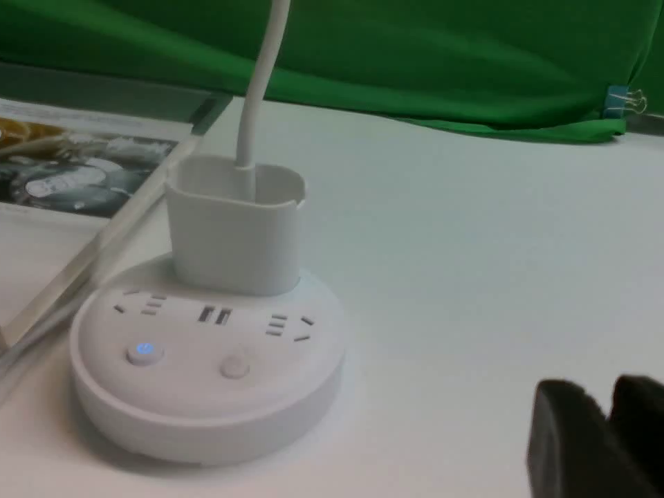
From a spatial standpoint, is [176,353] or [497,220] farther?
[497,220]

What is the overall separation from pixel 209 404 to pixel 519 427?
15.4 cm

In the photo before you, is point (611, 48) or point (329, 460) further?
point (611, 48)

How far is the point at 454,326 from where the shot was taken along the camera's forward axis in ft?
1.207

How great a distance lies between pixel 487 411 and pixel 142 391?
0.552ft

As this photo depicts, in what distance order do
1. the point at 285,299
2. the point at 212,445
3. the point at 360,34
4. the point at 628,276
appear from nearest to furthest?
the point at 212,445 < the point at 285,299 < the point at 628,276 < the point at 360,34

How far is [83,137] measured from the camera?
1.460 feet

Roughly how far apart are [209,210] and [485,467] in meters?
0.182

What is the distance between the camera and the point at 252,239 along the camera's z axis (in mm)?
322

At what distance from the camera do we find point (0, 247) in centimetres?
33.8

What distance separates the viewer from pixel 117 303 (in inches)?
12.58

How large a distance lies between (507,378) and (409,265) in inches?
4.15

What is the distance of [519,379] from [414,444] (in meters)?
0.078

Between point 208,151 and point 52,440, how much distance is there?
274 millimetres

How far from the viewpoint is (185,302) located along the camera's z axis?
1.067ft

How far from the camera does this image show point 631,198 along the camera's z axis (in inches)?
20.74

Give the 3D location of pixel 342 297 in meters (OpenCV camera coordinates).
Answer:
(0.007, 0.029, 0.379)

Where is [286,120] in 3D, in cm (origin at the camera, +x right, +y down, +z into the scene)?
(-4.1, -11.8, 57.8)

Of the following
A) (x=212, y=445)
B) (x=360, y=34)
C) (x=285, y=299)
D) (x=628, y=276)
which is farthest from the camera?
(x=360, y=34)

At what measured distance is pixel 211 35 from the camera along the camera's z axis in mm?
543

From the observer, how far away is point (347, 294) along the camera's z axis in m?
0.382

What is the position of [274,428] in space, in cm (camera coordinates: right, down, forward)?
(-2.5, 7.9, 27.5)

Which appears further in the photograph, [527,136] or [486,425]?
[527,136]
